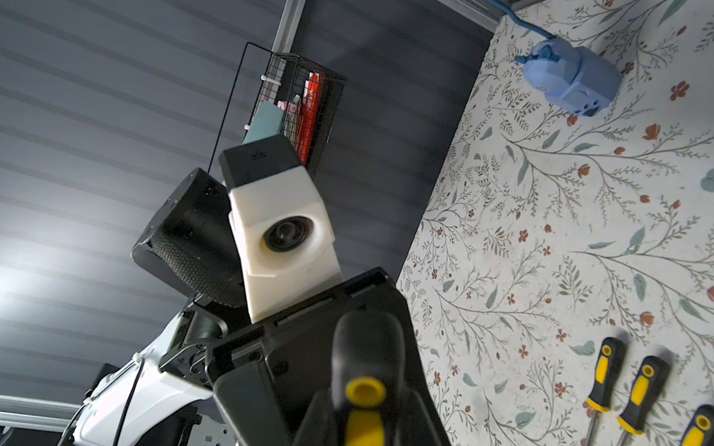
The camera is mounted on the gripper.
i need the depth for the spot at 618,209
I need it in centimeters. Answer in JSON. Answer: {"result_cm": 35.3}
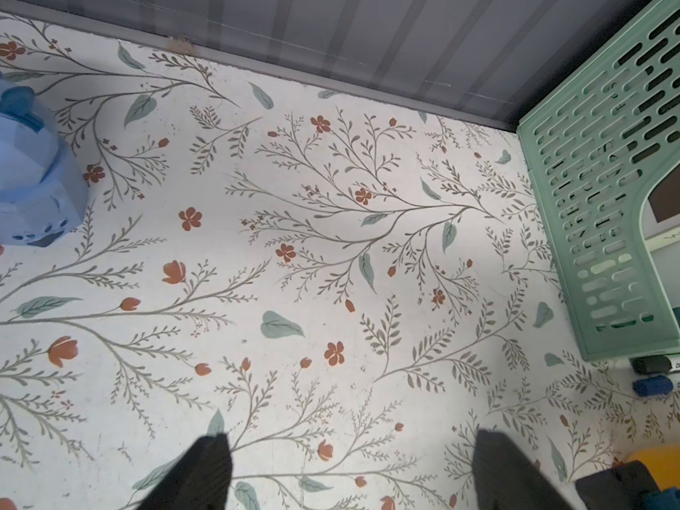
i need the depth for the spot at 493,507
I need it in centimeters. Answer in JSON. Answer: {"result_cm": 8.5}
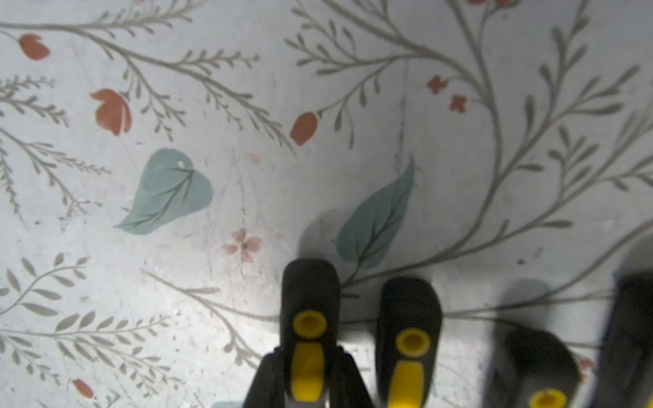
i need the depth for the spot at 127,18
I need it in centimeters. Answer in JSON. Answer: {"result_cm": 7.6}
